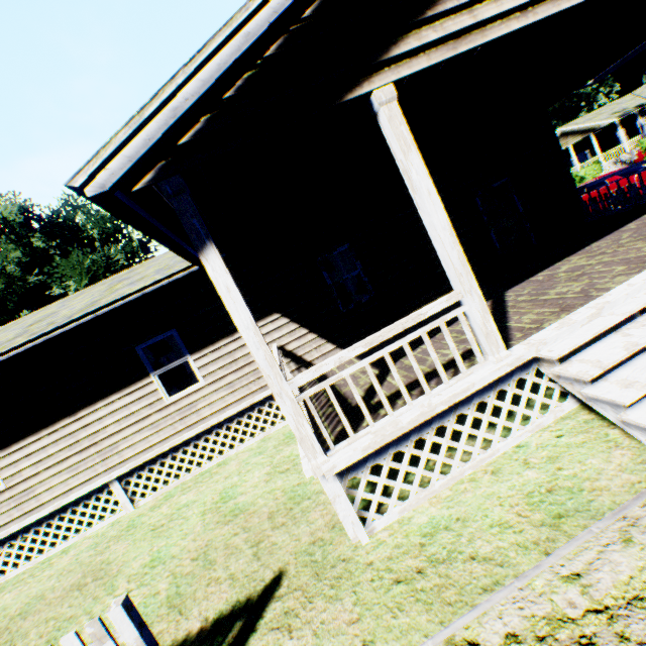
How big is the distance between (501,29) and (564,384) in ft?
13.8

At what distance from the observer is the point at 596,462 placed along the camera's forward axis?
3.30 metres

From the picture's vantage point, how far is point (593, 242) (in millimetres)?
7273

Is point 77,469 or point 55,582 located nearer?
point 55,582

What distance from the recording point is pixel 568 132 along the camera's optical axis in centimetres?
3588

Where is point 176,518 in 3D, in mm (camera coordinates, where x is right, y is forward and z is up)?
(-2968, 6527, -3947)

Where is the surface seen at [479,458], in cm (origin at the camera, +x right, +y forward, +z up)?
(194, 398, -167)

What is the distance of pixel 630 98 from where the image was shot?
117ft

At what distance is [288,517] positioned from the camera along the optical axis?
4.84 m

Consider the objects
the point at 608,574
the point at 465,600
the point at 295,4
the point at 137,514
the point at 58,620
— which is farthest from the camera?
the point at 137,514

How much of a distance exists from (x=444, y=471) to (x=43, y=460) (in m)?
8.99

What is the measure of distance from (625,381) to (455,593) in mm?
2677

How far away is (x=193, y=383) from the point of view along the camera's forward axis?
17.7 m

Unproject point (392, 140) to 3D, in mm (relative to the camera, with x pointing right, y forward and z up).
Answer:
(791, 3695, 2084)

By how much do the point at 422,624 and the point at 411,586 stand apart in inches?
13.2

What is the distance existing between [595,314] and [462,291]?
172 centimetres

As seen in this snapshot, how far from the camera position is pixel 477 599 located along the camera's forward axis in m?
2.65

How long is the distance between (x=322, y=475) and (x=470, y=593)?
168cm

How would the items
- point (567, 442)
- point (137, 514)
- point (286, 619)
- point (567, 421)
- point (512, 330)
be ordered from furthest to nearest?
point (137, 514), point (512, 330), point (567, 421), point (567, 442), point (286, 619)

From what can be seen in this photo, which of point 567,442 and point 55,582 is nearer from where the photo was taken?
point 567,442

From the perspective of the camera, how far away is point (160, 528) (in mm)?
6426

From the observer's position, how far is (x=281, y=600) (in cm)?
353

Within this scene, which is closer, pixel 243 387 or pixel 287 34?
pixel 287 34
